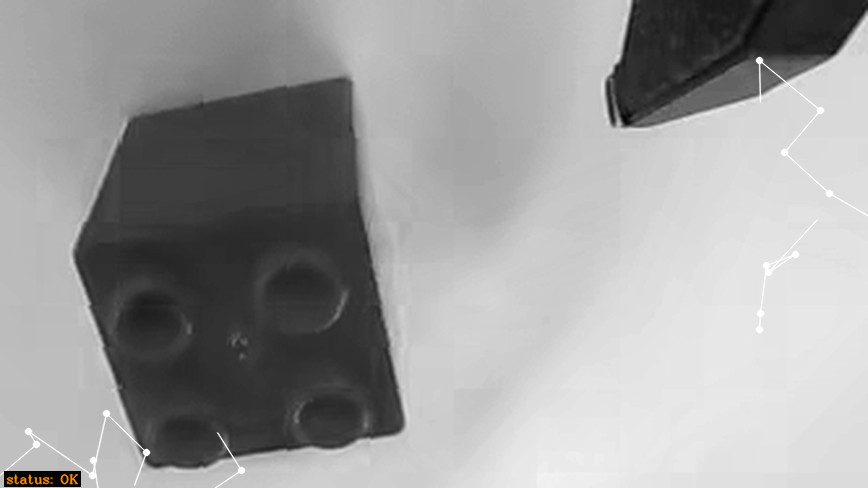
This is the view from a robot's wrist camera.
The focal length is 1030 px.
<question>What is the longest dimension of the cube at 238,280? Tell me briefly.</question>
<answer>Around 4.5 cm, longest side.</answer>
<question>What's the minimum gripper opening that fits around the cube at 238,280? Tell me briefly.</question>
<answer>3.2 cm</answer>
